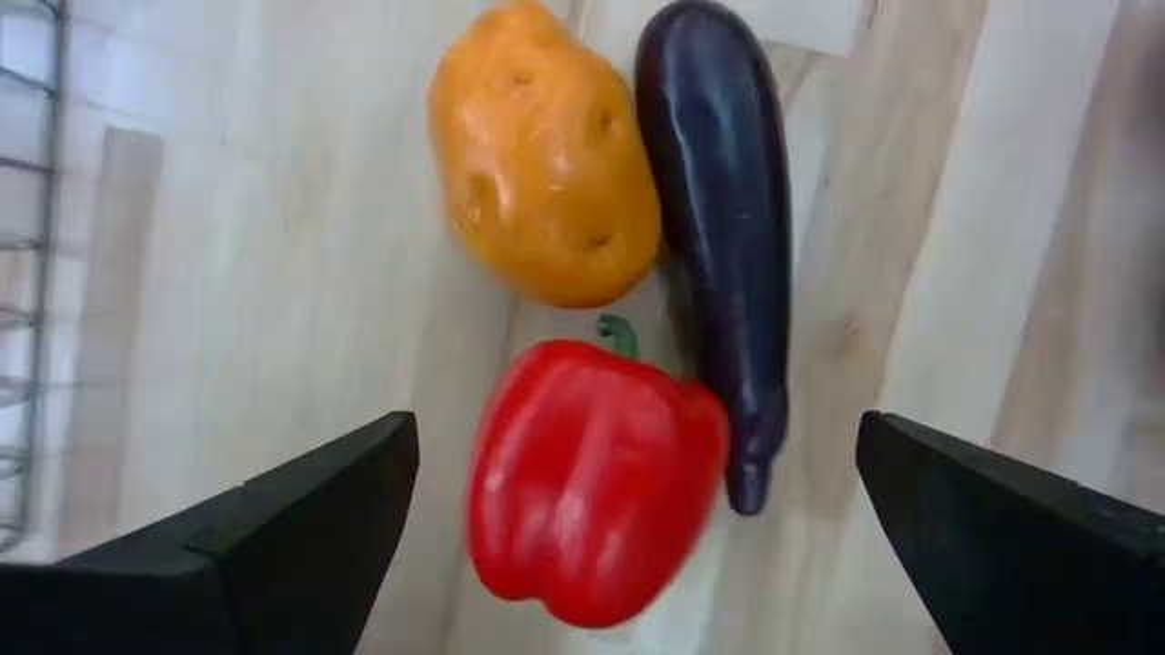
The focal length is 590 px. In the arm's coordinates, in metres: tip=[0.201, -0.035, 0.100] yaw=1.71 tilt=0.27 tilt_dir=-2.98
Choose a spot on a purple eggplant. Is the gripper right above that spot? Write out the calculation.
Purple eggplant: at (719, 221)
Spot straight below the gripper: (629, 395)
Offset right in the image ≈ 0.029 m
Offset up in the image ≈ 0.047 m
Image right, in the arm's axes = (cos(yaw), sin(yaw)) = (cos(1.71), sin(1.71)) = (-0.139, 0.990)
Image up, in the arm's axes = (-sin(yaw), cos(yaw)) = (-0.990, -0.139)
Move = offset right × image right + offset up × image up = 0.029 × (-0.139, 0.990) + 0.047 × (-0.990, -0.139) = (-0.051, 0.022) m
New position = tip + move = (0.201, -0.035) + (-0.051, 0.022) = (0.150, -0.013) m
Distance to move = √((-0.051)² + 0.022²) = 0.056 m
Lined up (within 0.02 m)? 0.056 ≥ 0.02, so no
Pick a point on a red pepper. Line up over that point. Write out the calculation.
Red pepper: at (592, 481)
Spot straight below the gripper: (629, 395)
Offset right in the image ≈ -0.010 m
Offset up in the image ≈ -0.021 m
Image right, in the arm's axes = (cos(yaw), sin(yaw)) = (cos(1.71), sin(1.71)) = (-0.139, 0.990)
Image up, in the arm's axes = (-sin(yaw), cos(yaw)) = (-0.990, -0.139)
Move = offset right × image right + offset up × image up = -0.010 × (-0.139, 0.990) + (-0.021) × (-0.990, -0.139) = (0.022, -0.007) m
New position = tip + move = (0.201, -0.035) + (0.022, -0.007) = (0.223, -0.042) m
Distance to move = √(0.022² + (-0.007)²) = 0.023 m
Lined up already (within 0.02 m)? 0.023 ≥ 0.02, so no
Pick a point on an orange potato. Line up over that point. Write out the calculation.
Orange potato: at (541, 159)
Spot straight below the gripper: (629, 395)
Offset right in the image ≈ -0.024 m
Offset up in the image ≈ 0.062 m
Image right, in the arm's axes = (cos(yaw), sin(yaw)) = (cos(1.71), sin(1.71)) = (-0.139, 0.990)
Image up, in the arm's axes = (-sin(yaw), cos(yaw)) = (-0.990, -0.139)
Move = offset right × image right + offset up × image up = -0.024 × (-0.139, 0.990) + 0.062 × (-0.990, -0.139) = (-0.058, -0.032) m
New position = tip + move = (0.201, -0.035) + (-0.058, -0.032) = (0.143, -0.067) m
Distance to move = √((-0.058)² + (-0.032)²) = 0.066 m
Lined up already (within 0.02 m)? 0.066 ≥ 0.02, so no
